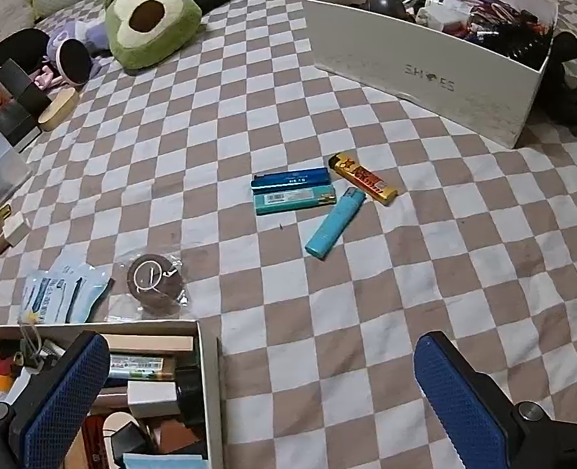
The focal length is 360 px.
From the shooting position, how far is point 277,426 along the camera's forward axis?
0.821ft

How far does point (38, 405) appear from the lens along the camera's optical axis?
0.065m

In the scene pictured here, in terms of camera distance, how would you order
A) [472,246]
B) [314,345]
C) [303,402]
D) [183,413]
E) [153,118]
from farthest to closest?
[153,118] → [472,246] → [314,345] → [303,402] → [183,413]

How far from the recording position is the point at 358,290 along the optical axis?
0.989 feet

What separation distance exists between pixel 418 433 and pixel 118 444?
8.66 inches

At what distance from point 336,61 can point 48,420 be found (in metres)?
0.495

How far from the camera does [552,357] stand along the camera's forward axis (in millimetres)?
236

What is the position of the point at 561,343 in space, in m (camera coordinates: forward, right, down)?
(0.240, 0.243, 0.096)

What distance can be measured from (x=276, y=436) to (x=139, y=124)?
1.429ft

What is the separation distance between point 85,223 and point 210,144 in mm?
183

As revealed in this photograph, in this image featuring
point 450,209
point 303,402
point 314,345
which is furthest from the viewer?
point 450,209

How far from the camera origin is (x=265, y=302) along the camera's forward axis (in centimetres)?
30.8

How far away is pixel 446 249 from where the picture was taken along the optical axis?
1.014 feet

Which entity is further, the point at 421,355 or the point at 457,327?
the point at 457,327

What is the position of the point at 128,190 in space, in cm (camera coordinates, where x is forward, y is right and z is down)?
(40.1, -19.2, -5.3)

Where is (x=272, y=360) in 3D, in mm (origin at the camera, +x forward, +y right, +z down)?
(280, -12, 102)

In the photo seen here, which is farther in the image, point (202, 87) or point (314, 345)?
point (202, 87)

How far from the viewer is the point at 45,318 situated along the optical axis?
308 millimetres

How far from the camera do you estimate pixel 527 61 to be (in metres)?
0.322

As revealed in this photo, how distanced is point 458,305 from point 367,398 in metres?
0.109

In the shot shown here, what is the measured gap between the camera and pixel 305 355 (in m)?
0.278

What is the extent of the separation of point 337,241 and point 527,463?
0.925 feet

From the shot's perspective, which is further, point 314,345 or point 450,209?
point 450,209
